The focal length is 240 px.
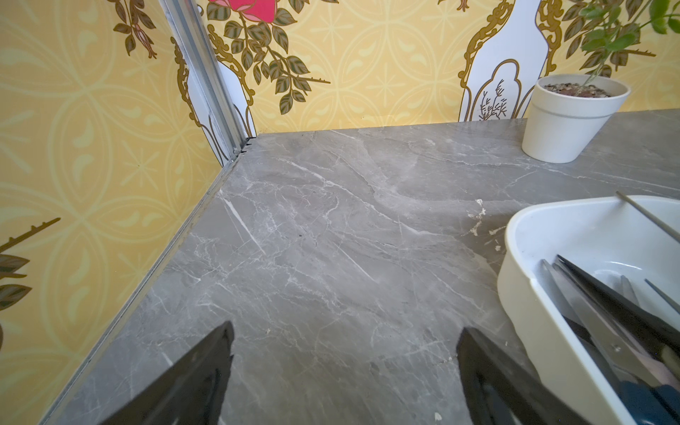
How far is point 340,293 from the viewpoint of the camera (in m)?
0.224

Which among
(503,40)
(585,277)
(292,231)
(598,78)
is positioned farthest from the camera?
(503,40)

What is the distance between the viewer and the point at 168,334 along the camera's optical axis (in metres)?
0.214

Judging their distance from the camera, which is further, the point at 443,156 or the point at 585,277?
the point at 443,156

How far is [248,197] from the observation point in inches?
13.59

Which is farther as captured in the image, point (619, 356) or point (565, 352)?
point (619, 356)

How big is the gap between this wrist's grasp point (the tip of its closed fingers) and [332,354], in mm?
111

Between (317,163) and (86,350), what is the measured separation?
339 mm

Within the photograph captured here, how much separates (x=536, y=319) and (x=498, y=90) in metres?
0.431

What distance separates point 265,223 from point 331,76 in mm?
290

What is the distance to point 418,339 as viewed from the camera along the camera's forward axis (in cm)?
19.0

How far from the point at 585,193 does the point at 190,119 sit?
0.581 meters

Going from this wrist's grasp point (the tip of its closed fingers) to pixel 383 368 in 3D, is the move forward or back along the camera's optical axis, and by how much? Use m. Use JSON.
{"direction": "forward", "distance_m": 0.083}

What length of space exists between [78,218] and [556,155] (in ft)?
1.902

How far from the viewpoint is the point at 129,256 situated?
29.6cm

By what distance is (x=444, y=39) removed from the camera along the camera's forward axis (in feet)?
1.308

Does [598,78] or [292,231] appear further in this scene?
[598,78]

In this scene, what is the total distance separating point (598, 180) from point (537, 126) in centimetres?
9.5

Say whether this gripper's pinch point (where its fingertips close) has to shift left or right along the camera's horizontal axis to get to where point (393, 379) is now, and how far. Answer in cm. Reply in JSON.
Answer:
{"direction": "right", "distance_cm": 3.7}

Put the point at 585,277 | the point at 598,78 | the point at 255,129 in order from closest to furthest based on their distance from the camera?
the point at 585,277
the point at 598,78
the point at 255,129

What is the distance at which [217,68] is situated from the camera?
17.09 inches

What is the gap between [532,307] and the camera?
14.9cm

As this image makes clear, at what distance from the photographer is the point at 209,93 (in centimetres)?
44.0

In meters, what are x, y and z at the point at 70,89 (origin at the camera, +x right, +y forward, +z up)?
(-0.277, 0.242, 0.112)

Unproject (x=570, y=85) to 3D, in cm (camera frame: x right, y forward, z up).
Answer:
(31.2, 32.3, 15.5)

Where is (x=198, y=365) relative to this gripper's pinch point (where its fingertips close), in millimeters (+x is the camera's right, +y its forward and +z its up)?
(-45, -21, 4)

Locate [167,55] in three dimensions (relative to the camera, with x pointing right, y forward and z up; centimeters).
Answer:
(-26.6, 36.2, 21.6)
